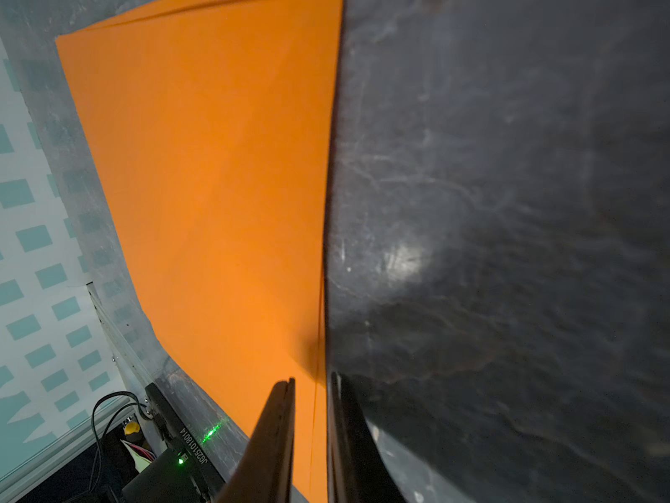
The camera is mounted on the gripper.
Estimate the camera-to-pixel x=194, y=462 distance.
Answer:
That's 27.7 centimeters.
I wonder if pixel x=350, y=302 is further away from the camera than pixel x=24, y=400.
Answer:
No
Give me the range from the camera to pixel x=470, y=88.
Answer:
Around 4.8 centimeters.
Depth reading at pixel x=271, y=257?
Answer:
Approximately 9.4 centimeters.
